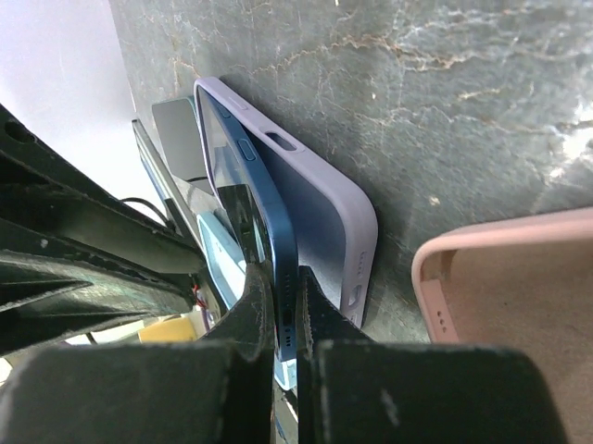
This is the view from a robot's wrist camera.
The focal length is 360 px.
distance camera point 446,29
~8 centimeters

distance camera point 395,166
~10 centimeters

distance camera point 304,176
~12 centimeters

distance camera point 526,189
~7 centimeters

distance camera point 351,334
~8 centimeters

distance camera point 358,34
~10 centimeters

